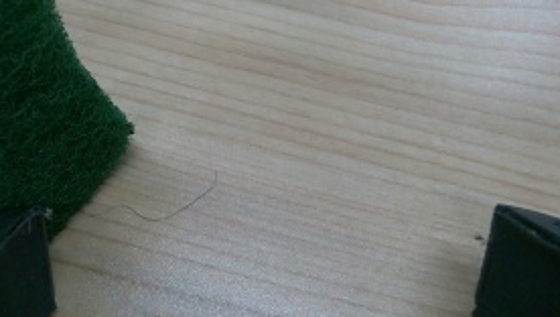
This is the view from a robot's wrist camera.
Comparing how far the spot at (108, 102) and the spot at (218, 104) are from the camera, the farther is the spot at (218, 104).
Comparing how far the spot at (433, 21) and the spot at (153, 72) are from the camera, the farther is the spot at (433, 21).
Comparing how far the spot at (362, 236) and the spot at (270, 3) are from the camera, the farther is the spot at (270, 3).
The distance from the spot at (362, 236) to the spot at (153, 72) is 2.8 inches.
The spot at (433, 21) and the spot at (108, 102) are 4.0 inches apart.
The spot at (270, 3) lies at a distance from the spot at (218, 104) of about 1.7 inches.
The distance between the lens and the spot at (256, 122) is 4.7 inches.
